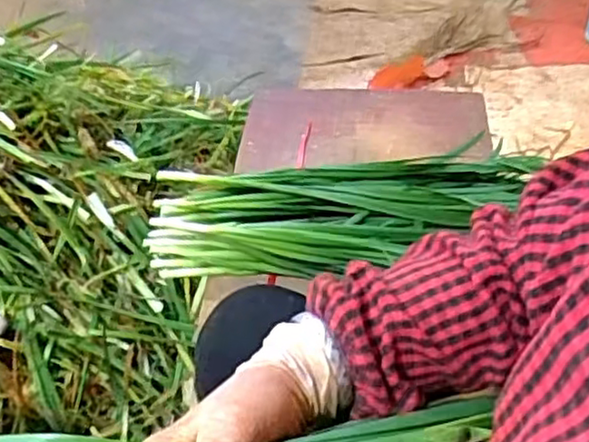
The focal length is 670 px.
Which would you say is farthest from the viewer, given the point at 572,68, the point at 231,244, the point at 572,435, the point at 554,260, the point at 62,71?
the point at 572,68

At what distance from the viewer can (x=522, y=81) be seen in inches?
64.38

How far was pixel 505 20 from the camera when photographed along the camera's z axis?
1.896m

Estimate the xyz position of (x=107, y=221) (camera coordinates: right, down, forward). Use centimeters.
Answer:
(-25.2, 0.1, 92.4)

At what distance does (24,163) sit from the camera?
88.1 centimetres

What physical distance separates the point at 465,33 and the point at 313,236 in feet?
4.448

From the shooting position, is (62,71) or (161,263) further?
(62,71)

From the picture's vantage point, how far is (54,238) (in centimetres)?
90.2

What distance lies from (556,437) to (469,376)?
12.5cm

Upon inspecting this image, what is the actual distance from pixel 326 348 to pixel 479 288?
0.099m

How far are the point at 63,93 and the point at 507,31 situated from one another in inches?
52.41

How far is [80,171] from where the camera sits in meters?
0.941

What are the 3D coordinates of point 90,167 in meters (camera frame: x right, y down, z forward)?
(-0.285, -0.075, 0.956)

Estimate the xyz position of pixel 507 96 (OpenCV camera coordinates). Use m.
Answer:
(0.517, -0.302, 1.595)

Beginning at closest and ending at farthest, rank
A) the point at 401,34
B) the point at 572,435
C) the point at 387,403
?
the point at 572,435, the point at 387,403, the point at 401,34

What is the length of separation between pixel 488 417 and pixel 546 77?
1430 millimetres

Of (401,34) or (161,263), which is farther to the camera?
(401,34)

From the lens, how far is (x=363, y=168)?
79.1 cm

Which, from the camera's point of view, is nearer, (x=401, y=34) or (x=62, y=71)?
(x=62, y=71)

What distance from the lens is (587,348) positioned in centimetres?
26.5

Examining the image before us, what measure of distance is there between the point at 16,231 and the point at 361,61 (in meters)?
1.183

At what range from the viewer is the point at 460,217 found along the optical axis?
75.2cm

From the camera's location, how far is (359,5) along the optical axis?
2.121 meters
